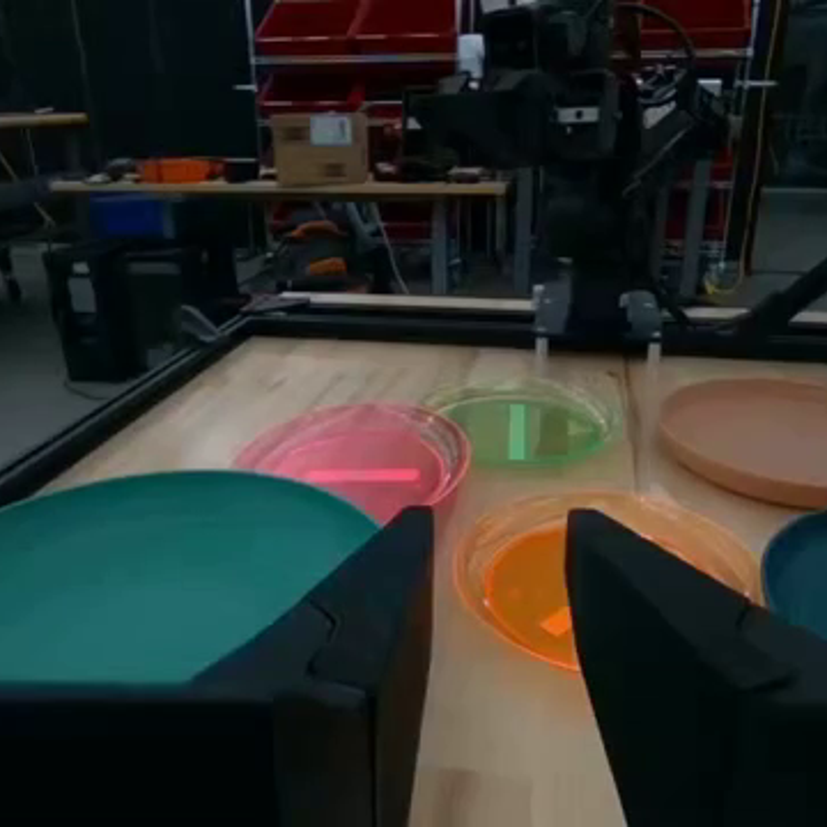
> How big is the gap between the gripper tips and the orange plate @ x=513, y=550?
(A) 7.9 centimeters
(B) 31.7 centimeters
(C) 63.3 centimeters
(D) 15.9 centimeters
(B)
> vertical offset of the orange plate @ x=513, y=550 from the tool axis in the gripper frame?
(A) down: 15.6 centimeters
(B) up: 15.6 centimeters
(A)
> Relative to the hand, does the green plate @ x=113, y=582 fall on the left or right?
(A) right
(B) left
(B)
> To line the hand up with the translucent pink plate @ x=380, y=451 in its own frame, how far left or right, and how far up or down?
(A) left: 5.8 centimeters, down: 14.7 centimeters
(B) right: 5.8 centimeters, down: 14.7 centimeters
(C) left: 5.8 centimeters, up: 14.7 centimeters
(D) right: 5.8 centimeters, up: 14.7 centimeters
(A)
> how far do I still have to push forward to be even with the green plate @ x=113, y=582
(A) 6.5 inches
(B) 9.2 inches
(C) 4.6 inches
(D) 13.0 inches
(B)
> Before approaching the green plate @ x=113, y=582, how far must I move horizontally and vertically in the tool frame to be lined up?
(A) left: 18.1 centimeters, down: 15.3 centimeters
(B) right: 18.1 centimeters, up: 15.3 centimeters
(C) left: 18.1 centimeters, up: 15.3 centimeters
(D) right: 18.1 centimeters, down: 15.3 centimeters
(A)
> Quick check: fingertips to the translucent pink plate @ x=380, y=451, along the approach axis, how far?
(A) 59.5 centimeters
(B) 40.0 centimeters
(B)
